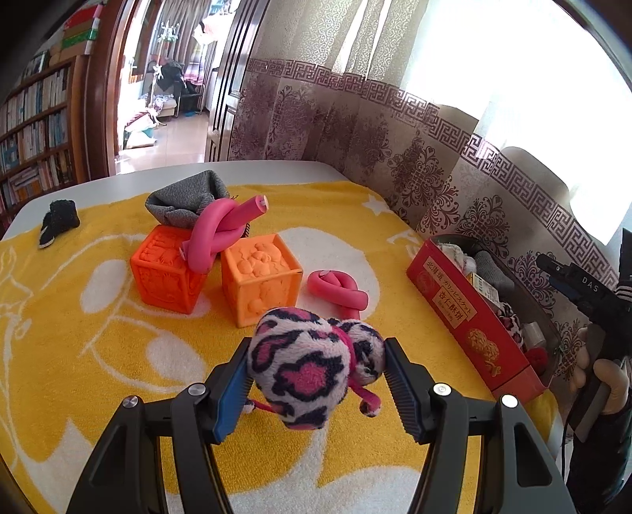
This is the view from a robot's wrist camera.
Depth ordering question: the spot at (478, 163) in front of the spot at (204, 302) relative to the camera? (yes/no)
no
how much further is the spot at (363, 154) than the spot at (388, 429) from the cam
No need to be exact. Tell me briefly.
31 cm behind.
Work out how far the spot at (317, 104) is from the camera's viewpoint. No need to be exact. Tell me briefly.
Approximately 47 cm.
In terms of depth, which comes first from the camera: the spot at (205, 282) or the spot at (368, 266)? Tell me briefly.
Looks like the spot at (205, 282).
